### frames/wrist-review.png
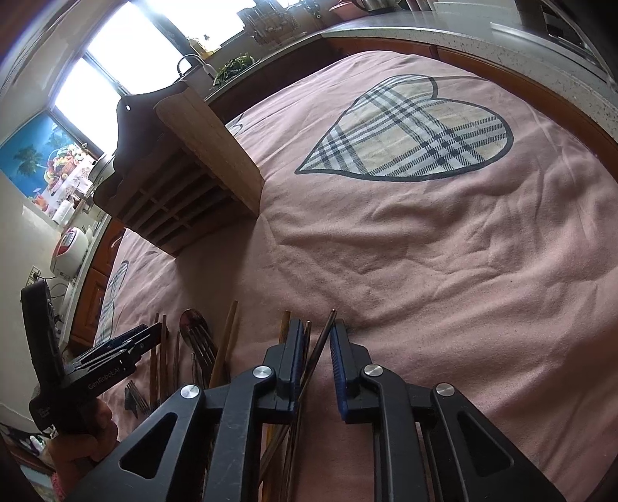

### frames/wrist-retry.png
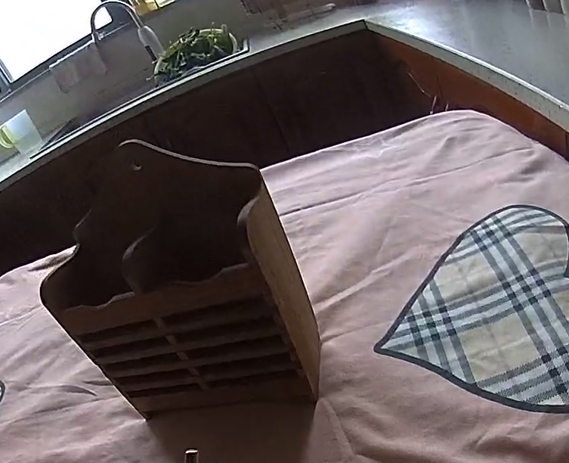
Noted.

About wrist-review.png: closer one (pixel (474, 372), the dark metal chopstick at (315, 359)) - Pixel (474, 372).
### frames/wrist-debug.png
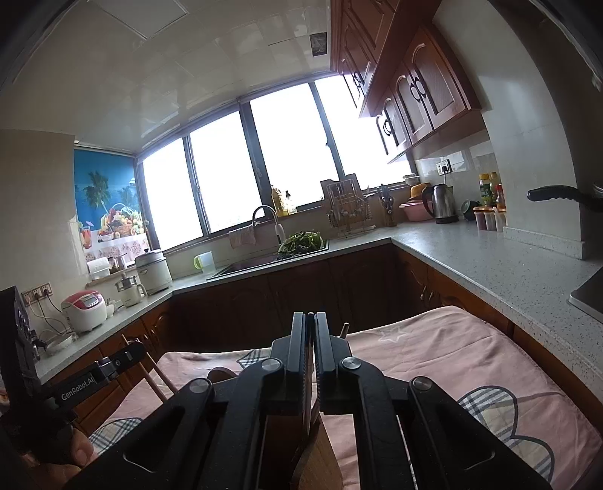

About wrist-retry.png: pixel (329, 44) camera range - 50.1 inches.
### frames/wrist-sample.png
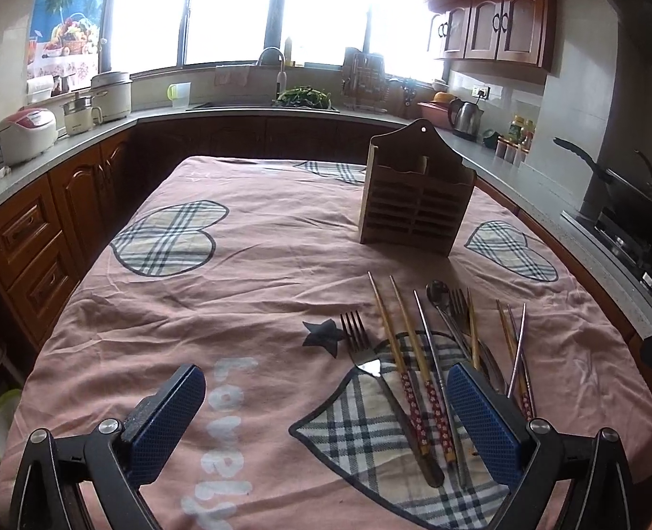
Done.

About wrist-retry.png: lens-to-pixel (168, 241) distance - 11.2 inches.
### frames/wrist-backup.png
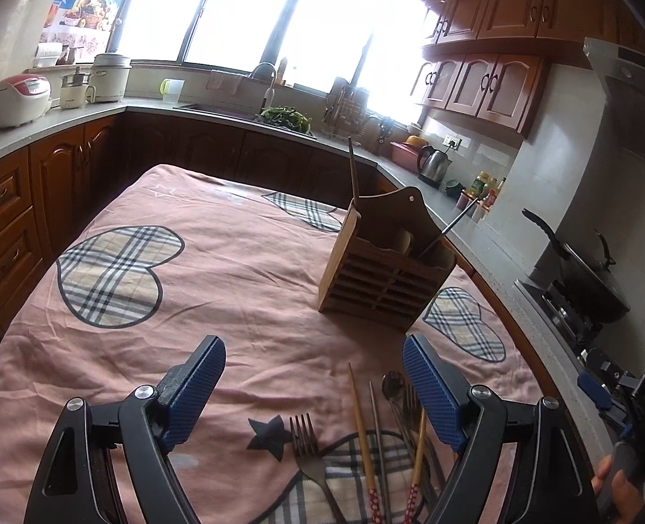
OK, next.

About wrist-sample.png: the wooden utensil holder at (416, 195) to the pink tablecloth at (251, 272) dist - 9.2 inches.
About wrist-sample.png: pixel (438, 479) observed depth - 6.5 inches.
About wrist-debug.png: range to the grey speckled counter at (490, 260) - 19.1 inches.
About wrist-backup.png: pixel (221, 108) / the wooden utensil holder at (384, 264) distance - 68.2 inches.
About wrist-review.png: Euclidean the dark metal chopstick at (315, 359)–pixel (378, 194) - 4.5 inches.
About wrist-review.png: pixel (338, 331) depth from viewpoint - 4.2 inches.
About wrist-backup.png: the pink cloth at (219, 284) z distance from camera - 12.8 inches.
